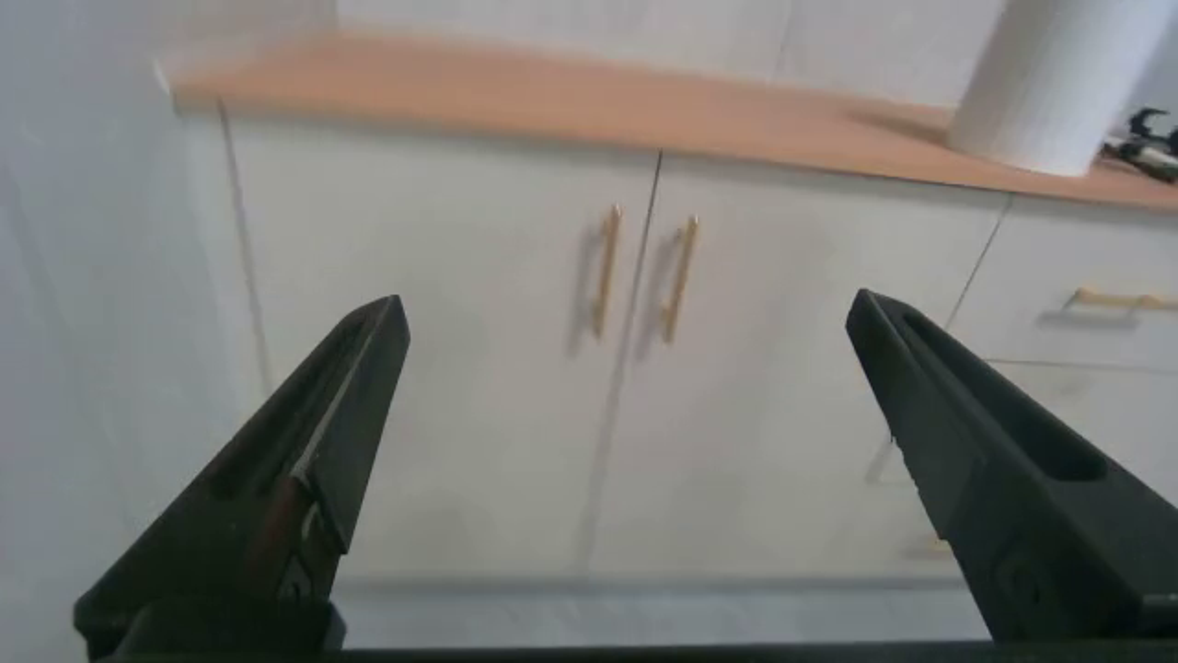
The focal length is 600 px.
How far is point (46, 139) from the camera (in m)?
0.399
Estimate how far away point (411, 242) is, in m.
0.605
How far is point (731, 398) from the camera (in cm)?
76.9
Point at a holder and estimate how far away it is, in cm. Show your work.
Pixel: (1068, 83)
Edge pixels: (990, 40), (1125, 102)
Apparent size = √((1125 − 990)² + (102 − 40)²) = 149 px
Real size ≈ 15.3 cm
Depth = focal length × real size / apparent size = 600 × 15.3 / 149 = 61.6 cm
